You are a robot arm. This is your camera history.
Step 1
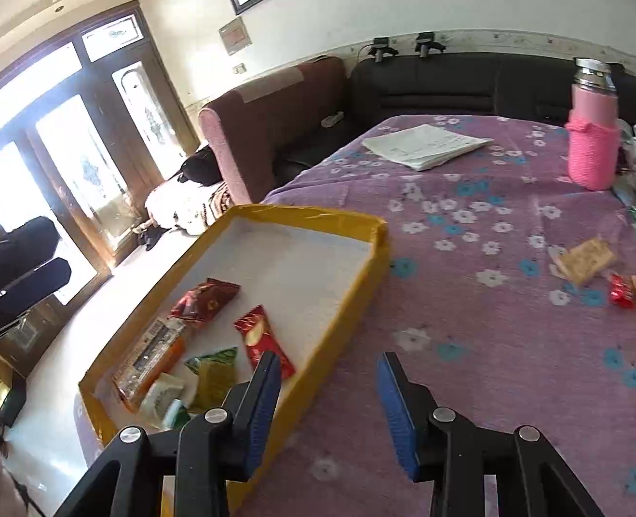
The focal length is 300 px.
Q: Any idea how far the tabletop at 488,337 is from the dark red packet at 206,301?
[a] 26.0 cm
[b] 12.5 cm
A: a
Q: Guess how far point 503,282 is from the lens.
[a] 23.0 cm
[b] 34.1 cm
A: a
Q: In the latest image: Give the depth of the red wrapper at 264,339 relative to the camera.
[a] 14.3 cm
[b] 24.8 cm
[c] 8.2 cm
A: b
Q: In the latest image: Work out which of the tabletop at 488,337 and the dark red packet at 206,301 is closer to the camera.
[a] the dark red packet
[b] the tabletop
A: b
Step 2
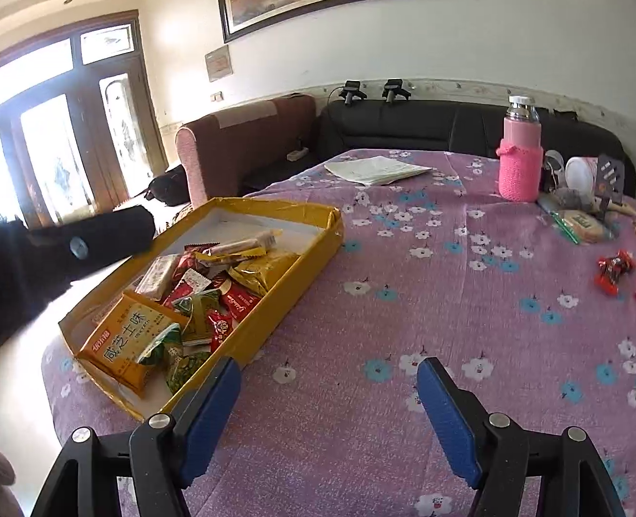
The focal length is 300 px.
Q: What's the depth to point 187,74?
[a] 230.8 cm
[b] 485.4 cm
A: a
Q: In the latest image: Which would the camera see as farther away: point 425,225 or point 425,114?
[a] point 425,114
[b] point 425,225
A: a
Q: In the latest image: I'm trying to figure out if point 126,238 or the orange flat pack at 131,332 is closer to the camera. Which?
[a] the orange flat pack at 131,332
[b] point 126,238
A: b
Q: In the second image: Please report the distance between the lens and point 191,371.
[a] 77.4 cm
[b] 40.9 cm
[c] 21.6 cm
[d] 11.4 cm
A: c
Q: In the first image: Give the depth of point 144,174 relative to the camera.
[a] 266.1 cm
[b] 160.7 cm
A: a
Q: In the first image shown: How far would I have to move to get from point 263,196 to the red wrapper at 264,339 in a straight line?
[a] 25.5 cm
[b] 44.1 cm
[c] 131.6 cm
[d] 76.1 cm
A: c
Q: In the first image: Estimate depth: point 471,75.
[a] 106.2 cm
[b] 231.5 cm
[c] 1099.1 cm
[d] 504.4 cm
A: a
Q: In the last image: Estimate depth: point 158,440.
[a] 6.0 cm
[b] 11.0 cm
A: a
